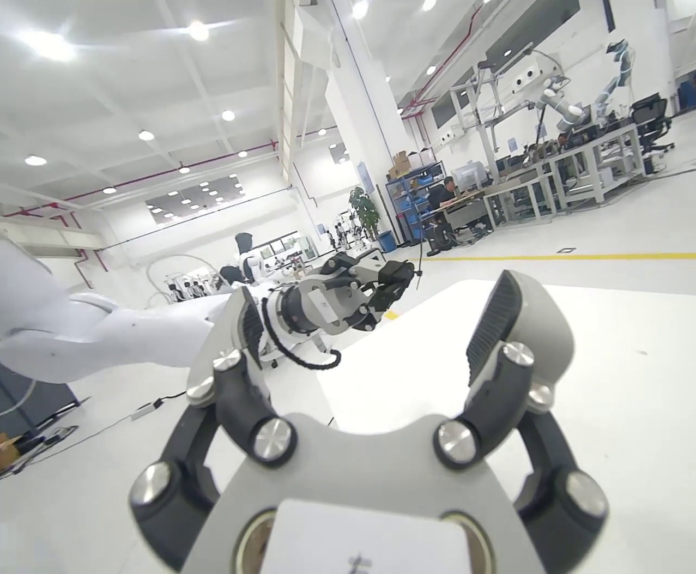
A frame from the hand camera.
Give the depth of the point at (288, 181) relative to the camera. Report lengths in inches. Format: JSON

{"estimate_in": 271.4}

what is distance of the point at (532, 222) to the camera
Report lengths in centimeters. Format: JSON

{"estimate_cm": 303.6}

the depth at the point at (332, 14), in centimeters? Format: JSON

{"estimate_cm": 344.1}

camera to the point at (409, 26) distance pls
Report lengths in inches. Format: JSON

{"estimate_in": 156.8}

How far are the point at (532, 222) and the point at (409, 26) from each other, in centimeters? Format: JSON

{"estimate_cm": 421.9}

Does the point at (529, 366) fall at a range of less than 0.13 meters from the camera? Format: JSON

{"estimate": true}

